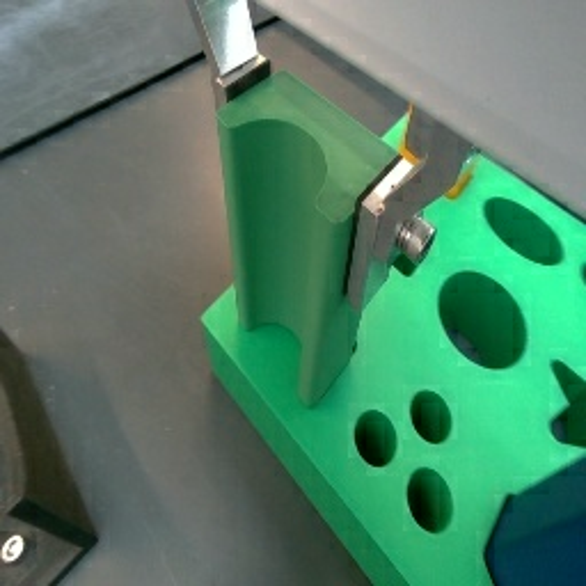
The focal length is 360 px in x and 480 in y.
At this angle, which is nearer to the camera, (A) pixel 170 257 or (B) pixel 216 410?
(B) pixel 216 410

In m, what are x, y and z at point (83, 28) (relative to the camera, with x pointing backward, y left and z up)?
(-0.361, 0.207, 0.203)

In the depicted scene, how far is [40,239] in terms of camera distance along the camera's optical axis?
0.969 feet

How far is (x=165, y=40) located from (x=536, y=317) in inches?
16.15

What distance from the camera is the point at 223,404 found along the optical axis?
23.8 cm

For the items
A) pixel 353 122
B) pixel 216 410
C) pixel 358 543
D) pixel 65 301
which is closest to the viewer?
pixel 353 122

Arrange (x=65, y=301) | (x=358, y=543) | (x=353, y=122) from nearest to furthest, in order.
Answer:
(x=353, y=122)
(x=358, y=543)
(x=65, y=301)

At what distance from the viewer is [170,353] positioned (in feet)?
0.832

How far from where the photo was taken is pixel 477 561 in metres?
0.157

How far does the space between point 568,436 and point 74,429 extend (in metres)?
0.319

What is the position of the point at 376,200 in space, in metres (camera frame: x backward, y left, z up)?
(-0.110, -0.028, 0.021)

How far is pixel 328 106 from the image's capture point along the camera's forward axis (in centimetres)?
13.7

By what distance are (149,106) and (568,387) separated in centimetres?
40.5

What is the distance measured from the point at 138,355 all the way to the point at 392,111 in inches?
12.48

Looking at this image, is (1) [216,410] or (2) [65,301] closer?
(1) [216,410]

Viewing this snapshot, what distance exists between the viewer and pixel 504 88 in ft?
0.198

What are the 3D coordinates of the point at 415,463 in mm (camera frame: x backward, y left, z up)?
(-176, -64, -63)

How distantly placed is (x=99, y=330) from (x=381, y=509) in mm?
211

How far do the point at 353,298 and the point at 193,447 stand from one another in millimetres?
142

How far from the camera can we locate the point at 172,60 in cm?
40.4

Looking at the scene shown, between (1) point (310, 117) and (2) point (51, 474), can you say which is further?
(2) point (51, 474)

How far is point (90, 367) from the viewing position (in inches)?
9.72

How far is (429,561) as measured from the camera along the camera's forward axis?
0.157 metres
